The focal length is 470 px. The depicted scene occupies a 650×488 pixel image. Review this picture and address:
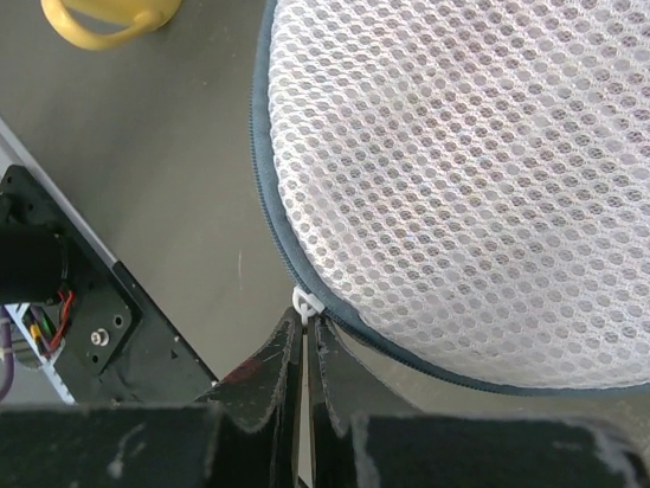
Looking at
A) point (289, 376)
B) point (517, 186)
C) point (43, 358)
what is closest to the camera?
point (289, 376)

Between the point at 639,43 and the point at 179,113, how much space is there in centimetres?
29.2

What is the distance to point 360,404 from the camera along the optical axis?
0.074m

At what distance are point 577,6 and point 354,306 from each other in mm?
88

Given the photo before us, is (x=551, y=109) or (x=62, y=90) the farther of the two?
(x=62, y=90)

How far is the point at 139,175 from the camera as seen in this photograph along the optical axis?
1.144 feet

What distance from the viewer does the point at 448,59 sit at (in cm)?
11.6

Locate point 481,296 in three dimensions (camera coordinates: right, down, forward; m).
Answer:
(0.039, 0.013, 0.117)

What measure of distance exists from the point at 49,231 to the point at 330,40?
1.073 feet

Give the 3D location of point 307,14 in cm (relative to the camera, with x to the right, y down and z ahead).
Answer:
(-0.5, -6.2, 12.5)

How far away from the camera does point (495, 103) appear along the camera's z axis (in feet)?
0.371

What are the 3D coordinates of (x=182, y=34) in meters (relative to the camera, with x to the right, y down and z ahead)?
(-0.102, -0.150, 0.331)

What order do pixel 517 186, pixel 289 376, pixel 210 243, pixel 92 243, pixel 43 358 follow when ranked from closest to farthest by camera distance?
pixel 289 376 → pixel 517 186 → pixel 210 243 → pixel 92 243 → pixel 43 358

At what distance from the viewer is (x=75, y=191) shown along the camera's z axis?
38.0 cm

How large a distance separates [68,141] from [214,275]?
0.190 meters

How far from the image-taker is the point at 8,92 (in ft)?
1.390

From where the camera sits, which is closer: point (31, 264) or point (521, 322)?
point (521, 322)

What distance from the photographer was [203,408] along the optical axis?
34 mm

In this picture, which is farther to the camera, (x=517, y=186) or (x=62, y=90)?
(x=62, y=90)

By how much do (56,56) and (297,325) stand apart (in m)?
0.396

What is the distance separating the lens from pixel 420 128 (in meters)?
0.119

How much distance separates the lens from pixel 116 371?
35.4 cm
